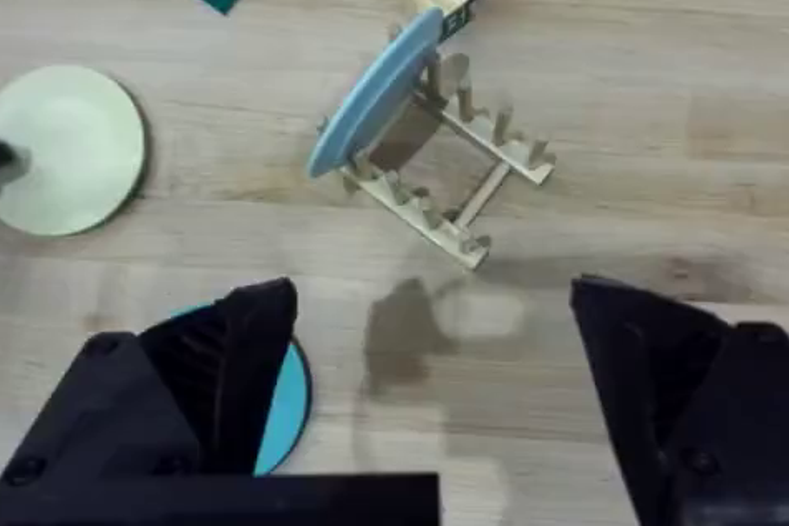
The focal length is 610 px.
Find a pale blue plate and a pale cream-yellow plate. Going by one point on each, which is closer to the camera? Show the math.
Pale blue plate: at (375, 88), depth ≈ 28.5 cm
Pale cream-yellow plate: at (63, 148), depth ≈ 40.5 cm
Compare the depths: 28.5 < 40.5
Answer: pale blue plate
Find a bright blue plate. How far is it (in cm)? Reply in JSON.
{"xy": [285, 407], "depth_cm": 37.2}
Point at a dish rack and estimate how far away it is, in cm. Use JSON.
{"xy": [456, 170], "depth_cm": 39.2}
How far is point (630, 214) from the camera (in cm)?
38.5
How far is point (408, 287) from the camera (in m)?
0.39
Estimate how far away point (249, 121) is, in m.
0.40
